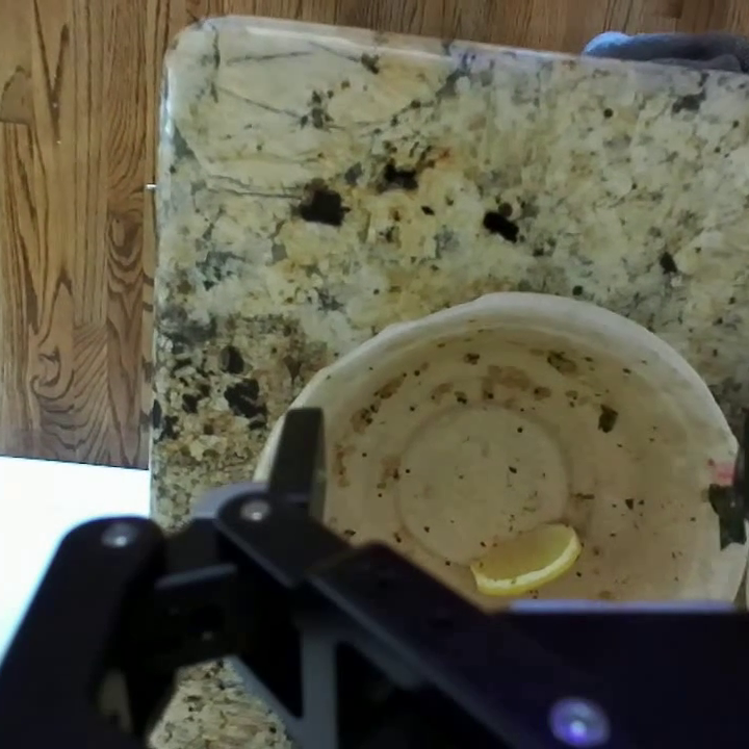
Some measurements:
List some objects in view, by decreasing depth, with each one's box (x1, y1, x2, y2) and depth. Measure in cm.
- yellow lemon wedge: [470, 523, 582, 597]; 36.3 cm
- white bowl: [293, 293, 747, 606]; 35.9 cm

